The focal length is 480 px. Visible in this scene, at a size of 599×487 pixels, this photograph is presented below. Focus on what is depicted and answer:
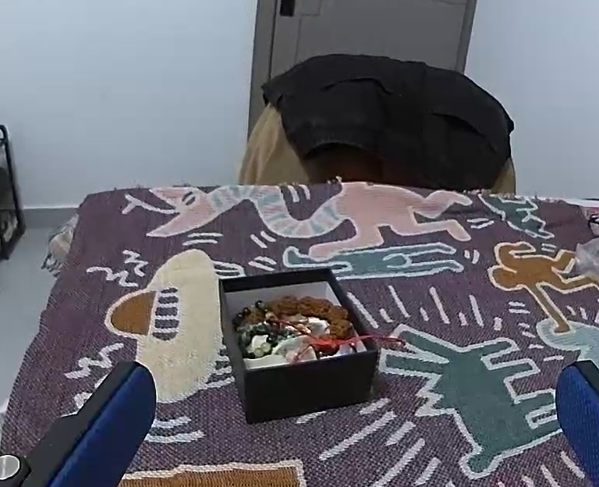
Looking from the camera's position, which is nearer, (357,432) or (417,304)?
(357,432)

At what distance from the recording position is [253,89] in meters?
1.778

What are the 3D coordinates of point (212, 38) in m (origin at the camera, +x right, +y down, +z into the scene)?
(-0.339, -0.755, 1.658)

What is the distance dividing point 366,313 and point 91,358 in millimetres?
271

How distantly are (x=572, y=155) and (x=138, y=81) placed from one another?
60.67 inches

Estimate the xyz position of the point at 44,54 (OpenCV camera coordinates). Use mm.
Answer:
(-995, -699, 1545)

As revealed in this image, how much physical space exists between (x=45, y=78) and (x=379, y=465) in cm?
182.9

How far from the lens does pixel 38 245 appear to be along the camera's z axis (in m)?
1.814

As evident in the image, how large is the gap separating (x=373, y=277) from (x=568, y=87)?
3.732 feet

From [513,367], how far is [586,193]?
3.400 ft

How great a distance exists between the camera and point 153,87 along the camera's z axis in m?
1.711

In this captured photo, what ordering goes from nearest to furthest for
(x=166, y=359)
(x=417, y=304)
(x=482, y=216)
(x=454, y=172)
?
(x=166, y=359) < (x=417, y=304) < (x=482, y=216) < (x=454, y=172)

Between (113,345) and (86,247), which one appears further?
(86,247)

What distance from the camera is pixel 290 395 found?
13.67 inches

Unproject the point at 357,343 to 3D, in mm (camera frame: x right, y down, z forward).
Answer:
(44, 79, 368)

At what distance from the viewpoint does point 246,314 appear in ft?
1.411

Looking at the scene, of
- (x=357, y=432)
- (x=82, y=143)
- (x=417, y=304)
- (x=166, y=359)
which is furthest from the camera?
(x=82, y=143)

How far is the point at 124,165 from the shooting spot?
185.2 centimetres

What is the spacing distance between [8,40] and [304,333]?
5.865ft

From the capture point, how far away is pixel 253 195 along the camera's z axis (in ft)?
2.152

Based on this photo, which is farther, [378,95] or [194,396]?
[378,95]

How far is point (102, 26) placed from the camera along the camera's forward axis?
5.075 feet

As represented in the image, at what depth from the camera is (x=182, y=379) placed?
1.267 feet
